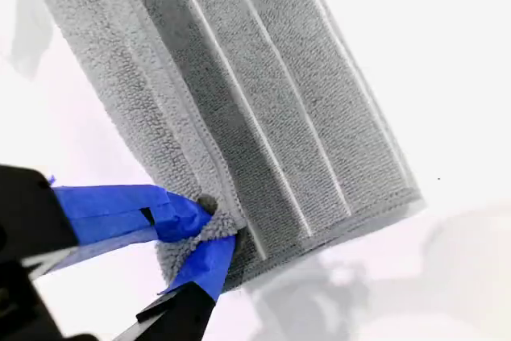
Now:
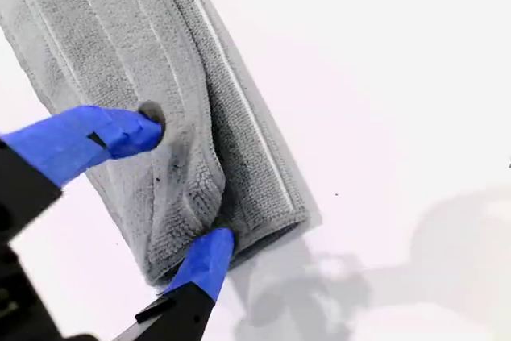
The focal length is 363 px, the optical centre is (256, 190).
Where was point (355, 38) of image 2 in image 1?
[458, 16]
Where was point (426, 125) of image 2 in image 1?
out of view
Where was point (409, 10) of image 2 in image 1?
out of view
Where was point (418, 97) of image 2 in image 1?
out of view
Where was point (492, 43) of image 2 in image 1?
out of view
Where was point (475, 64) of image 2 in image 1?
out of view
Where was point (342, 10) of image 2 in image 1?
out of view
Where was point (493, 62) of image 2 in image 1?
out of view
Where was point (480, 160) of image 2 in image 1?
out of view
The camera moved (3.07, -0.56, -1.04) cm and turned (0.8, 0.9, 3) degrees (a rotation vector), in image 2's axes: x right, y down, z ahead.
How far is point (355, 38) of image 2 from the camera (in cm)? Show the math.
Same point in image 1: (458, 16)
Lens distortion: small
Without the rotation = (458, 16) rotated by (-0.8, -0.9, -3) degrees = (440, 14)
Parallax in x = 440 - 355 = 85 px
Pixels from centre = 440 - 256 = 184 px
Depth = (focal length × move right - pixels from centre × move ahead) / parallax = (363 × 3.07 - 184 × (-1.04)) / 85 = (1114.41 - (-191.36)) / 85 = 1305.77 / 85 = 15.4 cm
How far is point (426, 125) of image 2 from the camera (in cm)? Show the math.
Same point in image 1: out of view, so can't triangulate
Depth ≈ 14.8 cm
